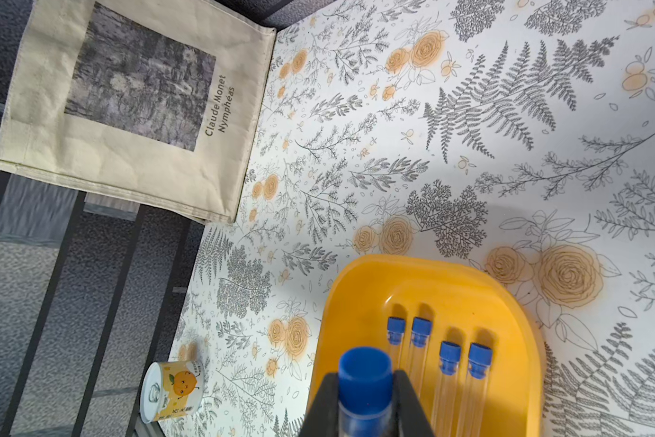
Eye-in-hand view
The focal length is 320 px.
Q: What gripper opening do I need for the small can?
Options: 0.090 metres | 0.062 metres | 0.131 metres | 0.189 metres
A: 0.090 metres
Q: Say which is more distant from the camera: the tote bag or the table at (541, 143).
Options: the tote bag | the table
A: the tote bag
